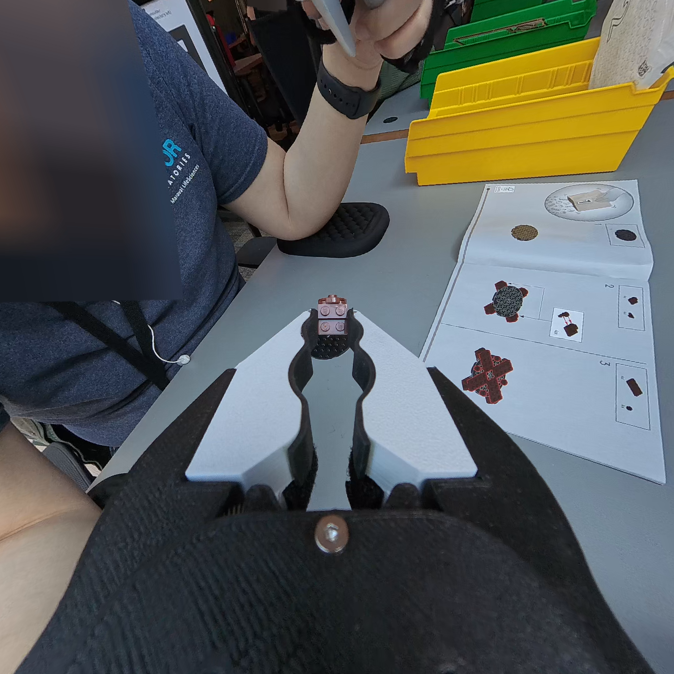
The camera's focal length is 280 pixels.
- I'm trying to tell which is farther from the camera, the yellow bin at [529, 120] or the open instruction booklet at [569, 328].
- The yellow bin
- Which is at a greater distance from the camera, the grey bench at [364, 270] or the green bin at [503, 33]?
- The green bin
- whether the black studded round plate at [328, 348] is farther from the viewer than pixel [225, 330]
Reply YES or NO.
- NO
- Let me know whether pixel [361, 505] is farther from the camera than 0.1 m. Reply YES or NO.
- YES
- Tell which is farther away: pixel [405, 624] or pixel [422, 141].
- Pixel [422, 141]
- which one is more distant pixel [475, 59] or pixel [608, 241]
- Pixel [475, 59]
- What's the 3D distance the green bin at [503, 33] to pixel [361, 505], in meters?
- ~0.828 m
